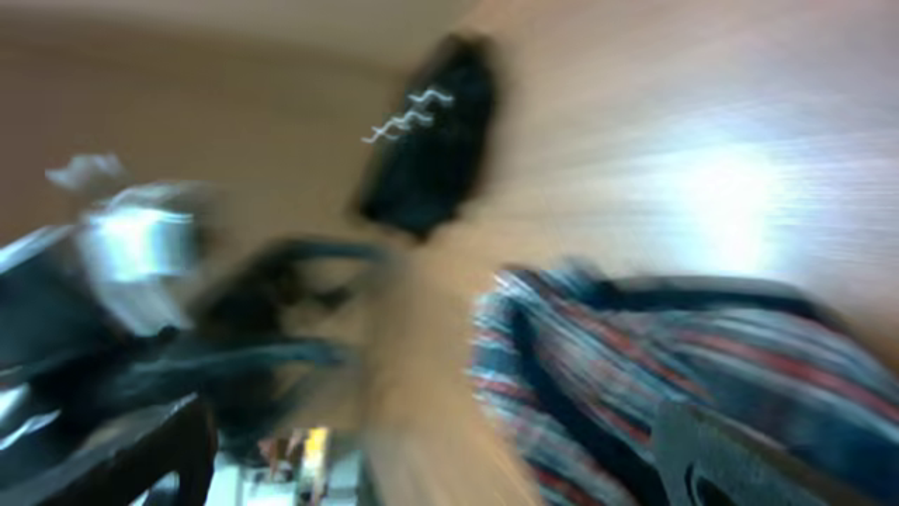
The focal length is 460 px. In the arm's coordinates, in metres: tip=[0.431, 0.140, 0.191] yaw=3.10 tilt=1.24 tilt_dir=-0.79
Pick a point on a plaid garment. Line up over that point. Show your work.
Plaid garment: at (753, 363)
Going straight down, the gripper lands at: (841, 403)
Offset right in the picture ~ -0.024 m
Offset up in the picture ~ 0.014 m
Picture right, in the arm's axes = (cos(yaw), sin(yaw)) = (cos(3.10), sin(3.10)) = (-0.999, 0.042)
Picture up, in the arm's axes = (-sin(yaw), cos(yaw)) = (-0.042, -0.999)
Move = offset right * picture right + offset up * picture up = -0.024 * (-0.999, 0.042) + 0.014 * (-0.042, -0.999) = (0.023, -0.015) m
Goal = tip + move = (0.431, 0.140) + (0.023, -0.015) = (0.454, 0.125) m
Length of the move = sqrt(0.023**2 + (-0.015)**2) = 0.027 m
Lined up before the move (within 0.02 m)? 0.027 >= 0.02, so no
